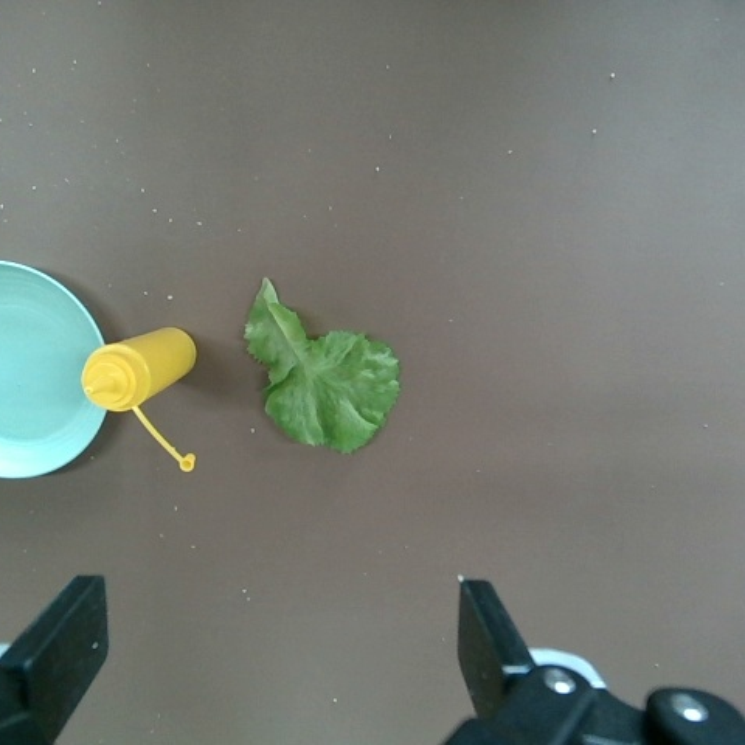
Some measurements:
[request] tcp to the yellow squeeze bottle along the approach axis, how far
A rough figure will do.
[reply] approx. 25 cm
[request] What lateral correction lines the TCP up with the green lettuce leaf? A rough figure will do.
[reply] right 2 cm
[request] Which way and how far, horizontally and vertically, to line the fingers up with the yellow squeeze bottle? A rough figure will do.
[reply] left 12 cm, then up 3 cm
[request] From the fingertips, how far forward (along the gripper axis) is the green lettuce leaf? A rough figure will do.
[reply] approx. 38 cm
